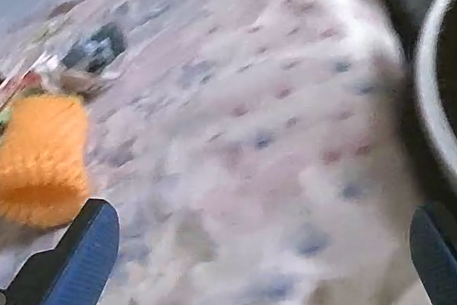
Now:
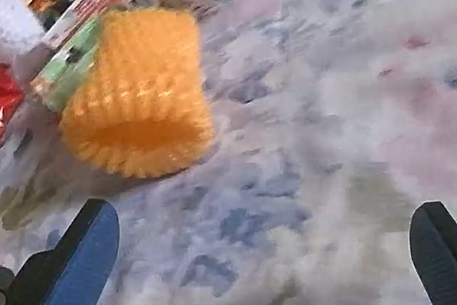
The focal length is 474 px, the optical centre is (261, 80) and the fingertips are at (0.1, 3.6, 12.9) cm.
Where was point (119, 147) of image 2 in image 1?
[25, 205]
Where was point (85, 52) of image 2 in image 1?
[9, 127]
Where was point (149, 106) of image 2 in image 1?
[37, 174]
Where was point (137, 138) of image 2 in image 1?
[38, 197]
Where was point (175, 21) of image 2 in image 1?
[62, 105]
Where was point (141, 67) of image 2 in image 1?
[32, 143]
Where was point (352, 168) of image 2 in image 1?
[180, 215]
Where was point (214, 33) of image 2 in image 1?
[103, 108]
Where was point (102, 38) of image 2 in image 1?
[13, 119]
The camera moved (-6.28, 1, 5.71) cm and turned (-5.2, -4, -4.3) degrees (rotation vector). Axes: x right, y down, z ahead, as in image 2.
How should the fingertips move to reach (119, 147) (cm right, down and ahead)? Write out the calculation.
Same point in image 1: (25, 205)
Lens distortion: too large to triangulate
Estimated depth ≈ 20.6 cm
Right of the camera ≈ -6.4 cm
Down from the camera ≈ 3.0 cm
From the fingertips = (right, down, depth) − fingertips = (-6.4, 3.0, 20.6) − (0.1, 3.6, 12.9) = (-6.5, -0.6, 7.7) cm
Between the fingers? no
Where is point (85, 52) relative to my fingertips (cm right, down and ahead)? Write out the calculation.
Same point in image 1: (9, 127)
Lens distortion: too large to triangulate
Estimated depth ≈ 30.0 cm
Right of the camera ≈ -11.7 cm
Down from the camera ≈ -1.9 cm
From the fingertips = (right, down, depth) − fingertips = (-11.7, -1.9, 30.0) − (0.1, 3.6, 12.9) = (-11.8, -5.5, 17.1) cm
Between the fingers? no
